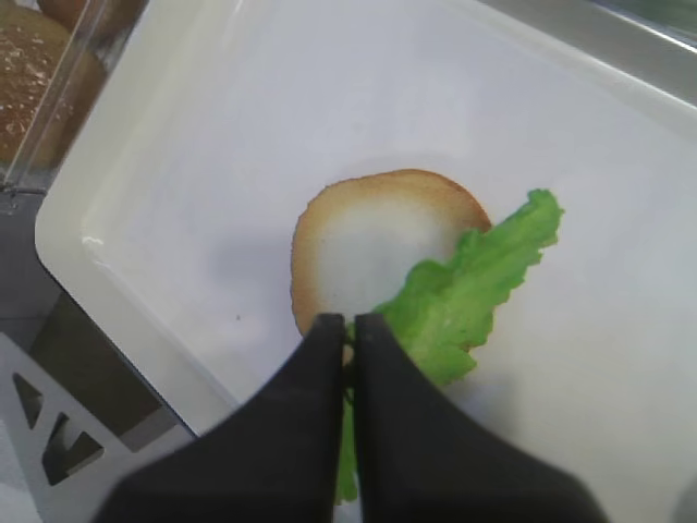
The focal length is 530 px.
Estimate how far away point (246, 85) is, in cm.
29.3
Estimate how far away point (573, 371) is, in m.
0.215
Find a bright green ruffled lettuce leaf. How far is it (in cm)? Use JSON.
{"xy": [439, 316], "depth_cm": 15.9}
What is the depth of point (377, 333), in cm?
10.5
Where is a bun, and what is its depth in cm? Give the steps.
Pixel: (368, 228)
Opposite edges: (290, 290), (448, 179)
Apparent size = sqrt((448 - 290)^2 + (290 - 179)^2) = 193 px
True size ≈ 8.8 cm
Depth = focal length * true size / apparent size = 530 * 8.8 / 193 = 24.2 cm
